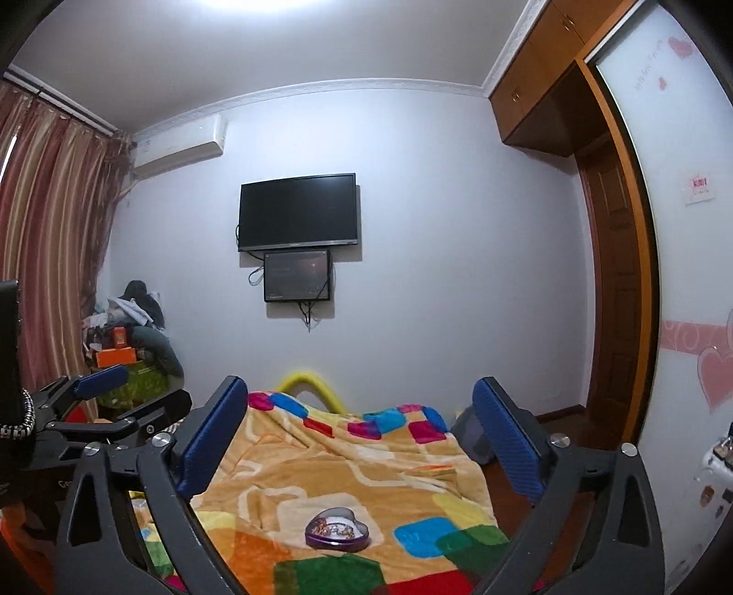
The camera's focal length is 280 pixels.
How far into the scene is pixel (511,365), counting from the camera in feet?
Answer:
The camera is 5.3 ft from pixel (511,365).
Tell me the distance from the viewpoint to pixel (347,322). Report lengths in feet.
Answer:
Pixel (347,322) sits about 5.4 ft away.
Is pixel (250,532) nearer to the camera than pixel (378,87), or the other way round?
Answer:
Going with pixel (250,532).
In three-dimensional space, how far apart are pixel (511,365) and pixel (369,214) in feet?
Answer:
I'd say 4.3 ft.
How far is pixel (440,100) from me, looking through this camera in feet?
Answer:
I'd estimate 5.2 ft.
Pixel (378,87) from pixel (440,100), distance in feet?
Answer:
About 1.5 ft apart.
